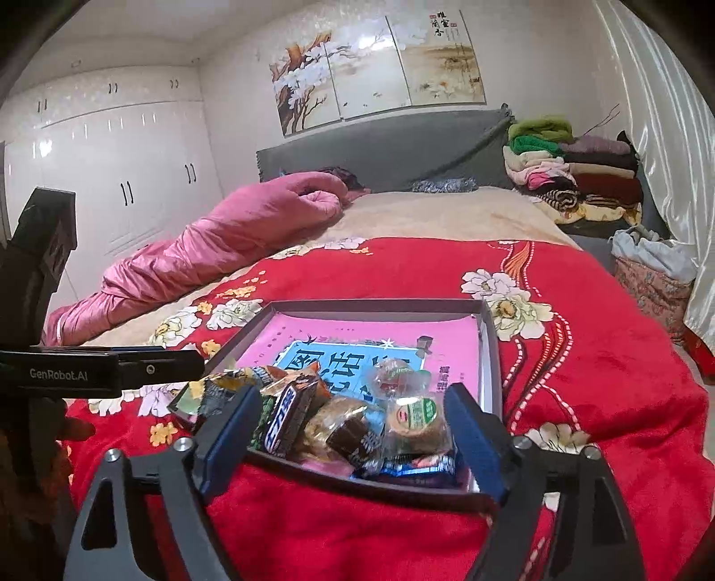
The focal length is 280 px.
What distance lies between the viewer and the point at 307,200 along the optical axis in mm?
893

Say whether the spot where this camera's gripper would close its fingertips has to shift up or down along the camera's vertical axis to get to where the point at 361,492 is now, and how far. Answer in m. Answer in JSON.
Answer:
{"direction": "down", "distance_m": 0.080}

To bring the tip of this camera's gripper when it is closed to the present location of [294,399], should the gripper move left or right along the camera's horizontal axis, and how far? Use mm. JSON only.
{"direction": "left", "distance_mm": 47}

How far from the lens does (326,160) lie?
1.988m

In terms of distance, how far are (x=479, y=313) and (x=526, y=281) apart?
17.2 cm

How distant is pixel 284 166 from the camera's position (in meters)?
2.129

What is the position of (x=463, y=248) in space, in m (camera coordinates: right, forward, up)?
(0.230, 0.536, 0.135)

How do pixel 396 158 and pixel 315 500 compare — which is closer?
pixel 315 500

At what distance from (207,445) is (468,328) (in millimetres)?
279

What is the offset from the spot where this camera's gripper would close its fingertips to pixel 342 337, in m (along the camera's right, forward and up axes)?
(-0.015, 0.207, 0.006)

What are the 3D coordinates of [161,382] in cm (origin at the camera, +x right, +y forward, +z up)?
(-10.7, 12.2, -3.9)

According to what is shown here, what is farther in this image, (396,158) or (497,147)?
(396,158)

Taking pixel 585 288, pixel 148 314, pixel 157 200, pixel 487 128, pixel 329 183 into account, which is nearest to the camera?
pixel 585 288

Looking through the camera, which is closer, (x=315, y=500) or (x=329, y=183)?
(x=315, y=500)

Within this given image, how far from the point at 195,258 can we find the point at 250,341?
51.3cm

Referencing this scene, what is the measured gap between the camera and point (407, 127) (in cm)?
168.7

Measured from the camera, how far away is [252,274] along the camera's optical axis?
619mm

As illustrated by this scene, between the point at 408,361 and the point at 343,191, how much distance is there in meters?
1.400

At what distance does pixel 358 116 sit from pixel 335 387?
2346 millimetres

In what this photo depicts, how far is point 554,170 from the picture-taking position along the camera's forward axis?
42.00 inches

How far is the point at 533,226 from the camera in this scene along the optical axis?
64.5 centimetres

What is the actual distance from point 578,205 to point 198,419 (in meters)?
1.688

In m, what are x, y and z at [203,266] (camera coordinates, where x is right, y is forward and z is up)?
(-0.439, 0.709, 0.136)

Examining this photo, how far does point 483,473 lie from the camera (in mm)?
68

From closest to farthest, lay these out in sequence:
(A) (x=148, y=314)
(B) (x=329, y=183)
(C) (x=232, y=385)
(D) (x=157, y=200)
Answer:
1. (C) (x=232, y=385)
2. (A) (x=148, y=314)
3. (B) (x=329, y=183)
4. (D) (x=157, y=200)

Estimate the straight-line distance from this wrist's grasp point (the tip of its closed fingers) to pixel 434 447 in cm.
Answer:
7.2

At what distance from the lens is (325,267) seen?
56.1 cm
